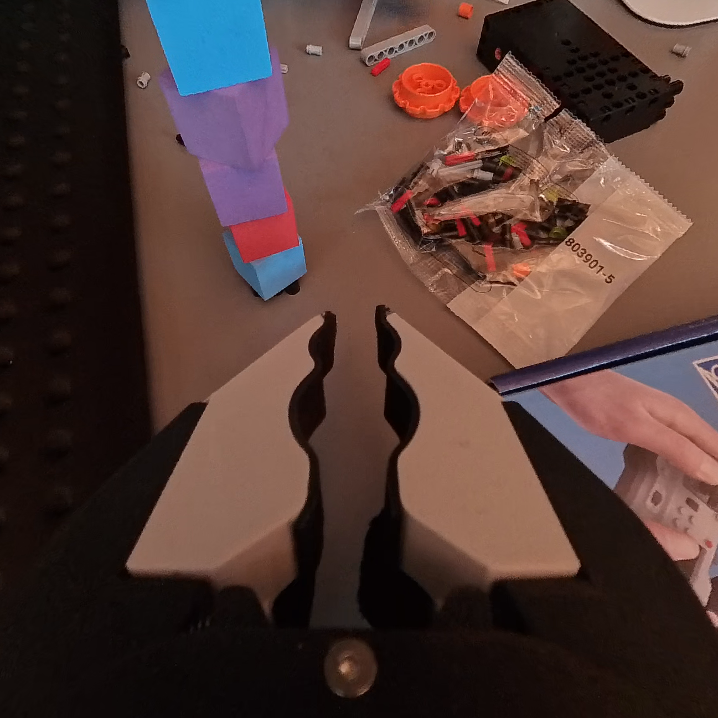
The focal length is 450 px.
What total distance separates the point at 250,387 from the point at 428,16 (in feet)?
1.119

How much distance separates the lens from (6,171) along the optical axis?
22.5cm

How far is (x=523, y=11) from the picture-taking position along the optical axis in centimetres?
27.7

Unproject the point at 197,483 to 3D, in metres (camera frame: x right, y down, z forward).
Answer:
(-0.028, 0.021, 0.076)

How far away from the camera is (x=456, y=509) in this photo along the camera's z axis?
0.072 m

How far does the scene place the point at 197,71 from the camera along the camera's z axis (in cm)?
11.4

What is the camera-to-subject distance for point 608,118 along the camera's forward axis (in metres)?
0.241

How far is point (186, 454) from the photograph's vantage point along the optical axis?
0.266ft

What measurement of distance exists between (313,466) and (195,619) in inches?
1.14

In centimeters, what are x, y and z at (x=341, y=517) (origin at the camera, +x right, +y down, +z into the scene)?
(-0.7, 6.3, 17.5)

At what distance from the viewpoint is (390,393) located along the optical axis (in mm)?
106

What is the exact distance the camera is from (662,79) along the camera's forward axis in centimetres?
24.9

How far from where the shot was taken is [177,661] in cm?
4.9

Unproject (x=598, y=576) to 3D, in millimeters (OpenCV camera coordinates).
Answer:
(33, 31, 63)

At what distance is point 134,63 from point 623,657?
1.250ft
